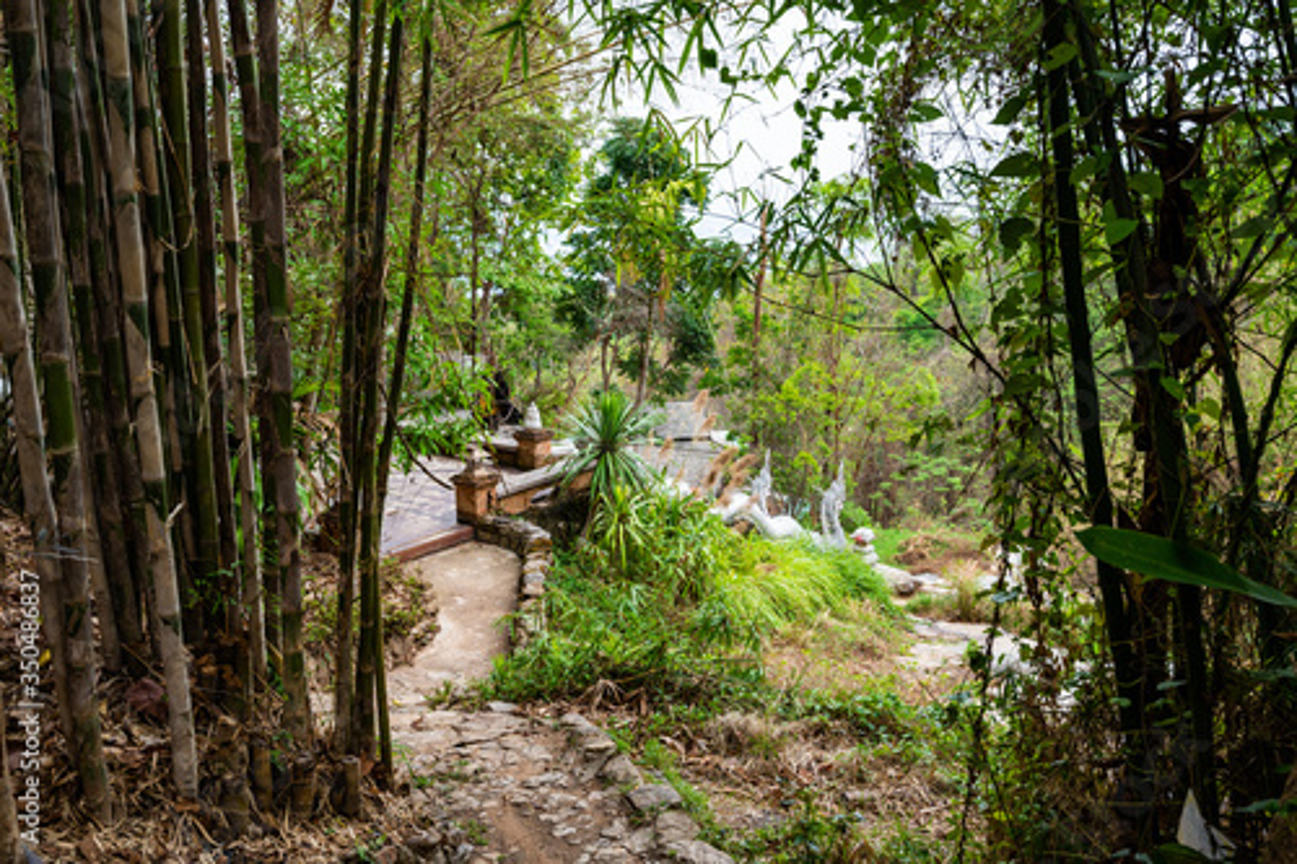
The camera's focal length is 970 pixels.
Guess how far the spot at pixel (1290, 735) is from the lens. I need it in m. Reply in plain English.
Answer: Around 2.60 m.
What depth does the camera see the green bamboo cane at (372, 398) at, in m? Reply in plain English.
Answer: Looks like 3.62 m.
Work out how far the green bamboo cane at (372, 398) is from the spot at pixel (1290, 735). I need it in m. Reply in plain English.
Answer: My estimate is 3.09 m.
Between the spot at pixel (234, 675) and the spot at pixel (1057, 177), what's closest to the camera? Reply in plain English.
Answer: That would be the spot at pixel (1057, 177).
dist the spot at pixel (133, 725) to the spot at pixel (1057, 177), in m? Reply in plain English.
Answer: That's roughly 3.46 m.
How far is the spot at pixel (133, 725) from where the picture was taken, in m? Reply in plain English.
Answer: It's 3.37 m away.
